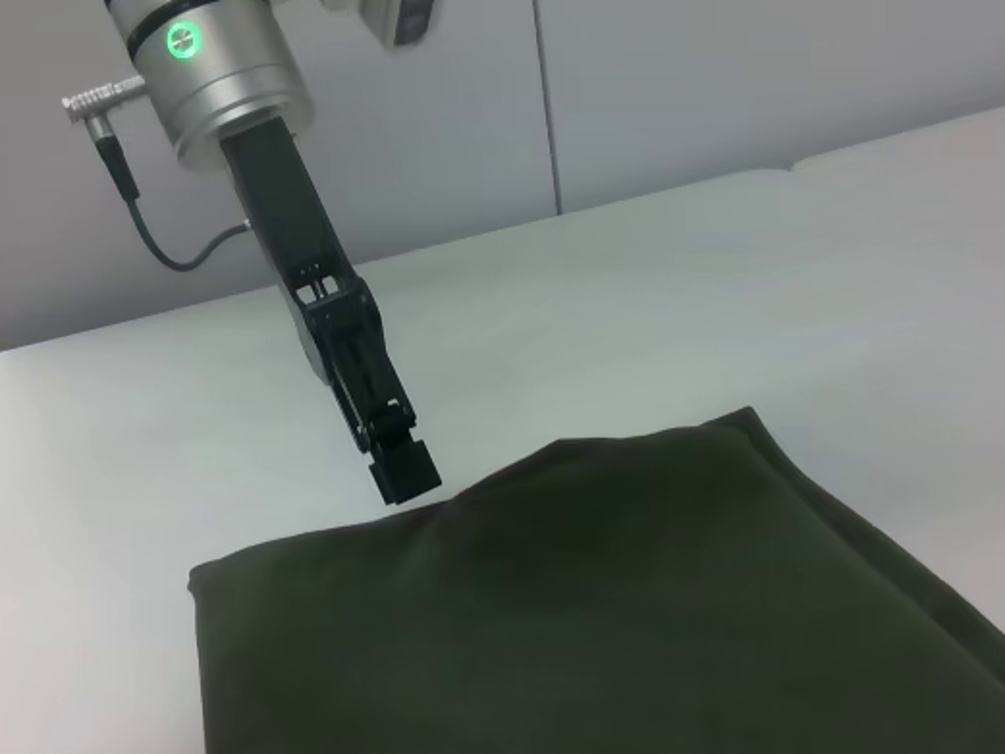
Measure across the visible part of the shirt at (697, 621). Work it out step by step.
True span: about 26.8 cm
Endpoints: (197, 621), (988, 621)
Span in the image = 988 - 197 = 791 px
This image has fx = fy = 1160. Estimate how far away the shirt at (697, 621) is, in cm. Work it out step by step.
Distance = focal length * true span / span in the image = 1160 * 26.8 / 791 = 39.3 cm
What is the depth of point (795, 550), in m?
0.406
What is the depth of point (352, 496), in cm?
50.4
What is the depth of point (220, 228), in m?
0.788
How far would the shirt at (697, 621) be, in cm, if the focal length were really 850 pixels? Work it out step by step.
Distance = focal length * true span / span in the image = 850 * 26.8 / 791 = 28.8 cm
